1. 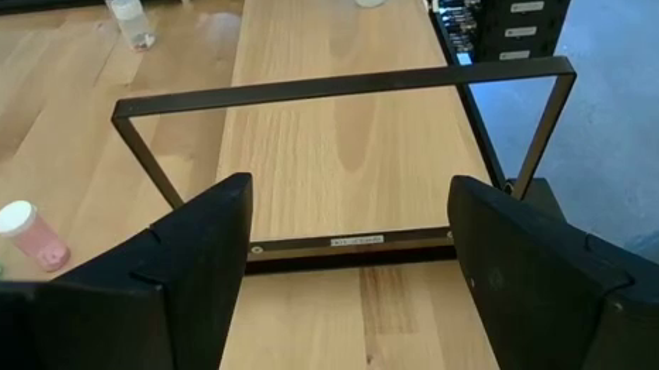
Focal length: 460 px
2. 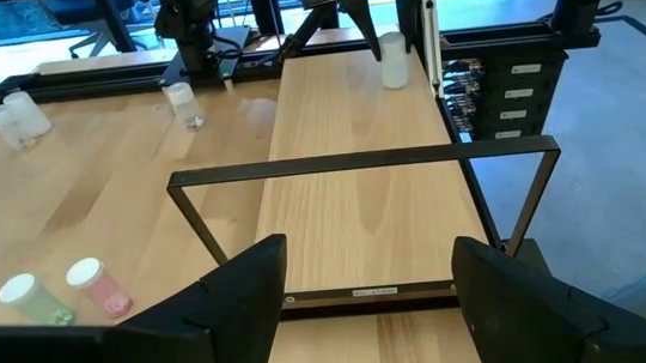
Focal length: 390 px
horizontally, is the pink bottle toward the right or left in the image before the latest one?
left
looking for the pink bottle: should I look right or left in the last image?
left
